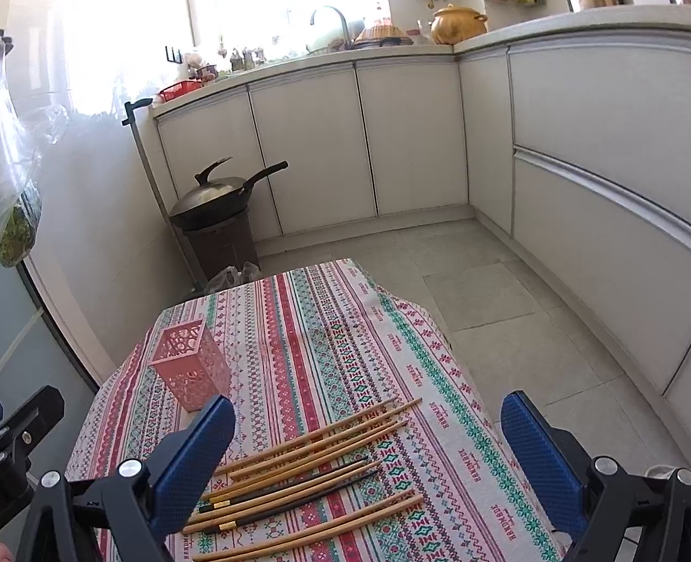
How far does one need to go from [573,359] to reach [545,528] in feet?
1.904

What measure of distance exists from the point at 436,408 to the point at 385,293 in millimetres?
256

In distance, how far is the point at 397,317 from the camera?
0.501 m

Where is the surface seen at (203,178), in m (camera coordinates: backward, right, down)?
(-1.038, -0.493, -0.360)

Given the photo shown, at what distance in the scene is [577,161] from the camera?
0.584m

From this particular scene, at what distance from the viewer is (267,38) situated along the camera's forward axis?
1401mm

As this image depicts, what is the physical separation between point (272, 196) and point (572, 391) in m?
1.201

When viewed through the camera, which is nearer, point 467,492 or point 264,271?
point 467,492

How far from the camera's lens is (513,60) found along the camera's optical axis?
0.692 m

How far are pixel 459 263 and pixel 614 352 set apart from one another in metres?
0.617

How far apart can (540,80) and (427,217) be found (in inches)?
32.07

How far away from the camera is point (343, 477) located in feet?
0.949

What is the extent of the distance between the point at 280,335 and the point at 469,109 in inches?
43.17

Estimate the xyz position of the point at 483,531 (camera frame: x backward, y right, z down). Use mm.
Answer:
(-209, 118, 217)

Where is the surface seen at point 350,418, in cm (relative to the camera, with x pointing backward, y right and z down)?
(-35.2, 0.4, 15.4)

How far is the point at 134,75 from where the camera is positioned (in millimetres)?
881

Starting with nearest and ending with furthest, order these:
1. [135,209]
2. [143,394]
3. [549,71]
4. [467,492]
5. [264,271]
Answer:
1. [467,492]
2. [143,394]
3. [549,71]
4. [135,209]
5. [264,271]

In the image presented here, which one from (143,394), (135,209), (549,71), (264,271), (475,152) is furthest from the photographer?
(264,271)

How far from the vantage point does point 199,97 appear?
1.035 meters

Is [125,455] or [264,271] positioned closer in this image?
[125,455]

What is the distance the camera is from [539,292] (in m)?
0.887

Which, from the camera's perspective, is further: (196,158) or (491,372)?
(196,158)

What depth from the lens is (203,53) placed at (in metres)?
1.382
